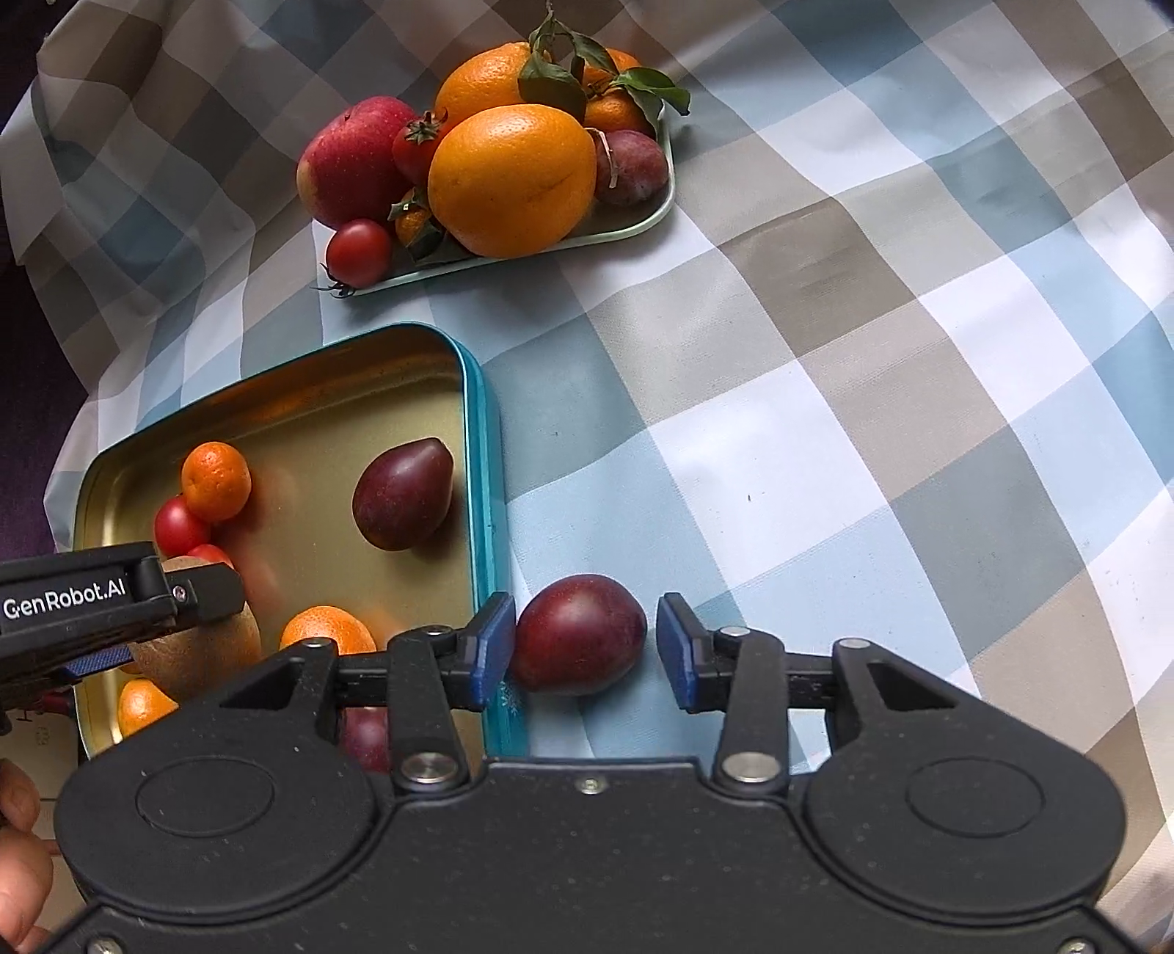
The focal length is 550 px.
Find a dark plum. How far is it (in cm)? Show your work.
Location: (578, 631)
Edges: (573, 695), (588, 573)
Size in the image = sqrt((588 - 573)^2 + (695 - 573)^2) = 123 px
Actual size: about 3.2 cm
Depth = focal length * actual size / size in the image = 550 * 3.2 / 123 = 14.3 cm
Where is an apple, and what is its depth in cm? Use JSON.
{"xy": [352, 162], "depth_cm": 19.8}
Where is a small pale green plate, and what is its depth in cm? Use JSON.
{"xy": [632, 220], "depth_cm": 21.2}
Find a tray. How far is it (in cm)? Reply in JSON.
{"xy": [480, 439], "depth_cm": 17.7}
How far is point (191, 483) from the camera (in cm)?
19.8
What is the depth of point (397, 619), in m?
0.19
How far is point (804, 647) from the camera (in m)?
0.15
